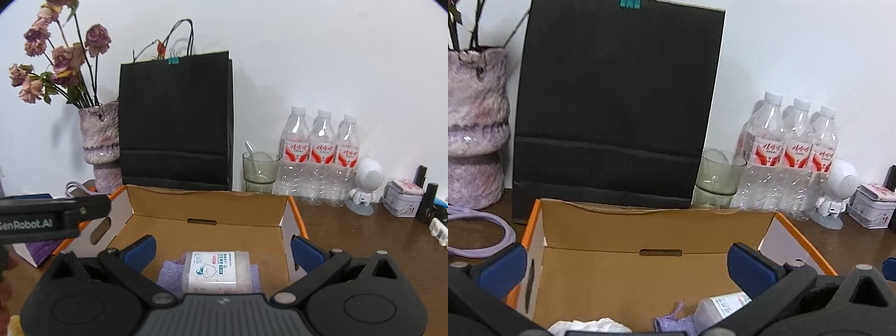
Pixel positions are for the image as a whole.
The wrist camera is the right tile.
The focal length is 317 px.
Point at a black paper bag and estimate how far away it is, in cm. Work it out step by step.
Location: (617, 104)
Edge pixels: (517, 99), (708, 123)
Apparent size = √((708 - 517)² + (123 - 99)²) = 193 px
Actual size ≈ 25.2 cm
Distance = focal length × actual size / apparent size = 317 × 25.2 / 193 = 41.4 cm
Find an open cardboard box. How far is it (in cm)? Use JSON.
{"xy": [654, 226], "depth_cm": 40.2}
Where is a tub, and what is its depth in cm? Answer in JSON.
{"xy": [722, 306], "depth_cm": 27.2}
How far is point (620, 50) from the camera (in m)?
0.384
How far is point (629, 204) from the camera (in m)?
0.447
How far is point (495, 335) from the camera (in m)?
0.060
